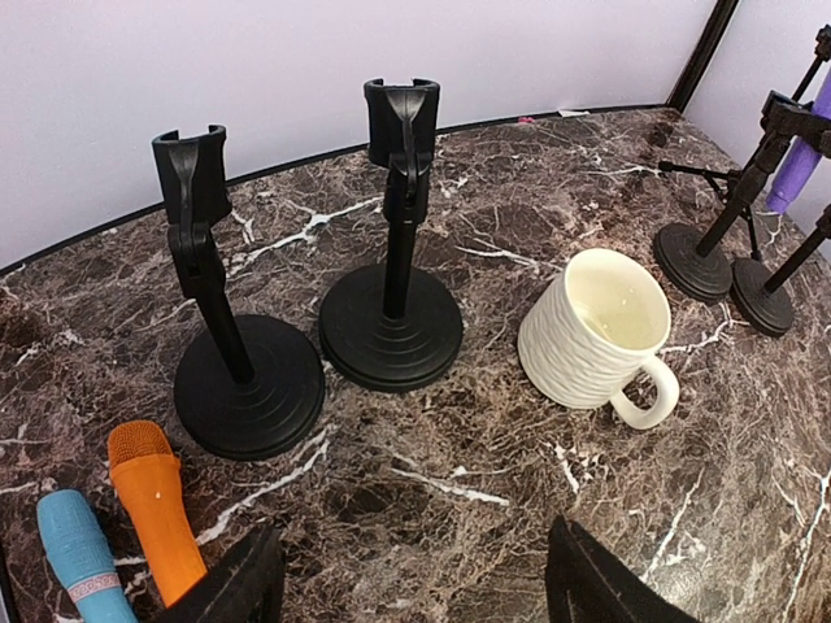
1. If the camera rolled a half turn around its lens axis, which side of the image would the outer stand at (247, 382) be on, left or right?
Right
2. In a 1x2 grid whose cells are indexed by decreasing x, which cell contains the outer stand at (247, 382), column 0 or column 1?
Column 1
